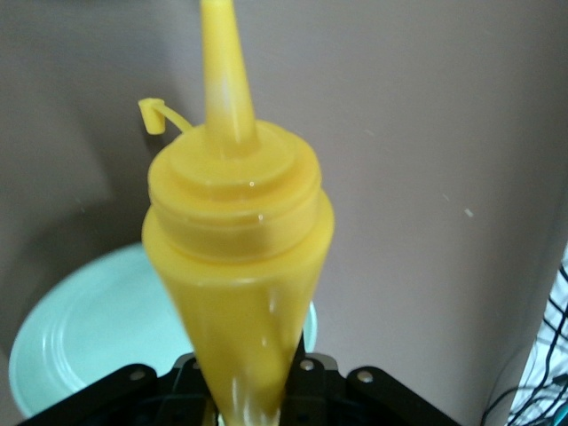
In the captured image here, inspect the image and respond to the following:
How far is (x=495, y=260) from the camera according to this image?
13.97 inches

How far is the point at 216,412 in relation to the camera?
11.7 centimetres

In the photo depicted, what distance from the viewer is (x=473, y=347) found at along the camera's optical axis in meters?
0.42

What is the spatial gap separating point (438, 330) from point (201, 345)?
1.075ft

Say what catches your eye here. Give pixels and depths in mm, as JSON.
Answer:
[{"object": "mint green plate", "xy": [90, 329], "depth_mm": 225}, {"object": "yellow squeeze bottle", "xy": [236, 257], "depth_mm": 147}]

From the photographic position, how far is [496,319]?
0.41m

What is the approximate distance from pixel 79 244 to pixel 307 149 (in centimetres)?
15.1

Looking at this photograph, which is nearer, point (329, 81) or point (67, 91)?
point (67, 91)

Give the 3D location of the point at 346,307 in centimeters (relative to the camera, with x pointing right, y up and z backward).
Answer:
(5.5, -8.4, -31.0)

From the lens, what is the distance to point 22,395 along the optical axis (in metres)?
0.21

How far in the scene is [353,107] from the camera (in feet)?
0.73

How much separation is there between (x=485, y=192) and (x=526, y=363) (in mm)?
353

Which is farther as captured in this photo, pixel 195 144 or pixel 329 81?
pixel 329 81

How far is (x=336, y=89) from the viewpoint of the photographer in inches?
8.45

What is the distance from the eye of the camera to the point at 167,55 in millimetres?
176

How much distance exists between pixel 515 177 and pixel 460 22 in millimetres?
157

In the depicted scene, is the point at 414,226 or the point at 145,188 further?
the point at 414,226

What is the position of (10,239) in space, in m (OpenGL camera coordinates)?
(-0.153, -0.014, -0.189)
